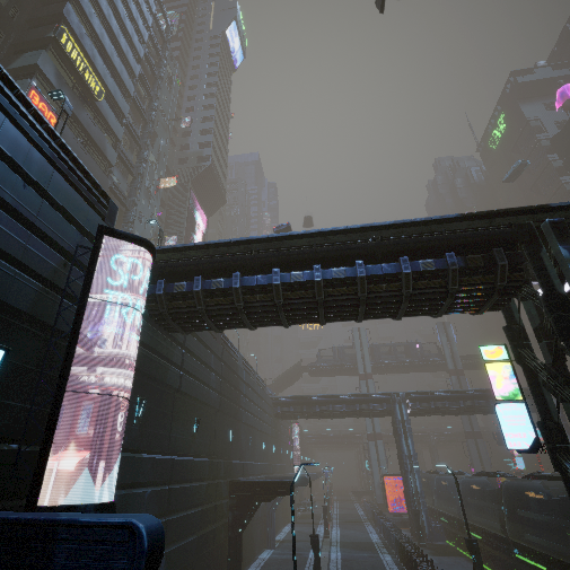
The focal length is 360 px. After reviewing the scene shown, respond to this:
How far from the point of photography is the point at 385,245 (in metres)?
11.6

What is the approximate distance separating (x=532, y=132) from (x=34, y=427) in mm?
101335

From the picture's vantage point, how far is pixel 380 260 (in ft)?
38.8

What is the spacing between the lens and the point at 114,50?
29.4 metres

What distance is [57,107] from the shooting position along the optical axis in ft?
72.9

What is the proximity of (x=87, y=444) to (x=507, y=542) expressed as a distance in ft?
76.3

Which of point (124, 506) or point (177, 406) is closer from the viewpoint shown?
point (124, 506)

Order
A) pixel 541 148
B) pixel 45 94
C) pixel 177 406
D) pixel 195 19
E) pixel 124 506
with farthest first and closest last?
pixel 541 148, pixel 195 19, pixel 45 94, pixel 177 406, pixel 124 506

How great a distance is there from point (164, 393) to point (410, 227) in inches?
422

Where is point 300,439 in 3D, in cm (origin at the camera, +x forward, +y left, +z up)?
(7020, -262, -2868)

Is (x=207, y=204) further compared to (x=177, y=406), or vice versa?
(x=207, y=204)

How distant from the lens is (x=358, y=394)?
38.9 metres

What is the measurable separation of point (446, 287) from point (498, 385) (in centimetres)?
371

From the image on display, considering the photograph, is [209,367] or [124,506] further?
[209,367]

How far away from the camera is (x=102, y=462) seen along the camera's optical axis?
9468mm

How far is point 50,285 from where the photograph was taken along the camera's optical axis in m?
7.96

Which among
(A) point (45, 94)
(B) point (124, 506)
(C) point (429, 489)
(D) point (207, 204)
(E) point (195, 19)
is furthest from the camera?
(E) point (195, 19)

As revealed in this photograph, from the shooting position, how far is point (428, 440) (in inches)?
3215

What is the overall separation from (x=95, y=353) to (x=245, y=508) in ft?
49.5

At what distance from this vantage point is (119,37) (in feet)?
99.5

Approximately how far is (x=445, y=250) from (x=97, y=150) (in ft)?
86.4

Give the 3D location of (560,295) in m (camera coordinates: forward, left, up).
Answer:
(10.55, -7.47, -0.22)

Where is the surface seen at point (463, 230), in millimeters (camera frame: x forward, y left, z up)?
(11572, -5469, 1727)
